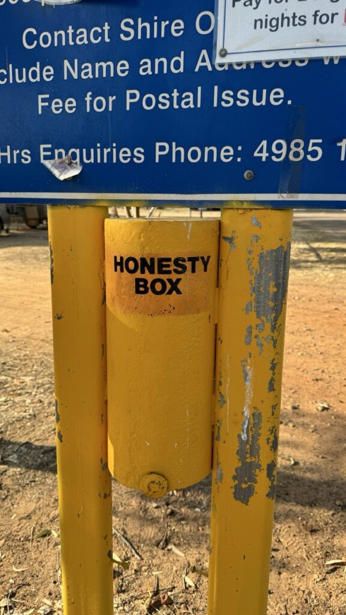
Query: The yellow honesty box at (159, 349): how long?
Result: About 38.0 cm, I think.
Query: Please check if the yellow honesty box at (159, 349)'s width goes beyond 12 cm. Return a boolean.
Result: true
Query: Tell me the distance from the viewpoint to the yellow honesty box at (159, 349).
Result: 95.6 cm, roughly.
